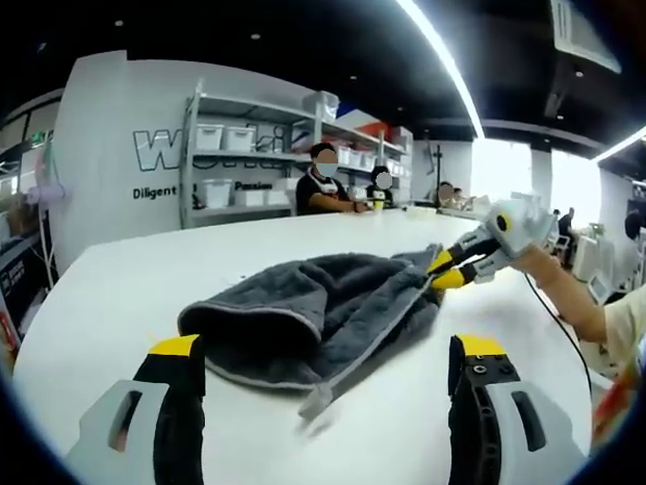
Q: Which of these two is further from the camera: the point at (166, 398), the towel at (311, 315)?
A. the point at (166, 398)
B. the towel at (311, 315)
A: B
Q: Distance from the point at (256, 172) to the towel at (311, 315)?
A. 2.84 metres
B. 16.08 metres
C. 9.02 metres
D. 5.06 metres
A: A
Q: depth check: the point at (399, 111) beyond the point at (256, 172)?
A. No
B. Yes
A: B
